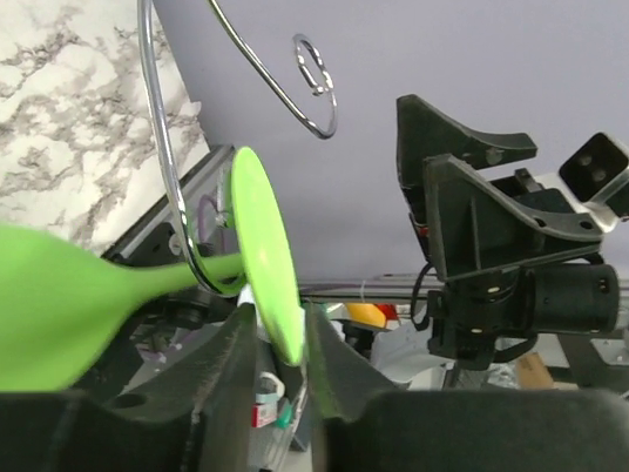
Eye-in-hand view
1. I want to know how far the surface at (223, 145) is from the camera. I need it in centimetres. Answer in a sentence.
In camera coordinates, the surface at (223, 145) has a depth of 76.0 cm.
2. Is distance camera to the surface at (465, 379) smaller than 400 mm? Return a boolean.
False
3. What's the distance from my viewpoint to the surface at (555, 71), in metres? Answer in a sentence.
Relative to the camera, the surface at (555, 71) sits at a depth of 0.553 m.
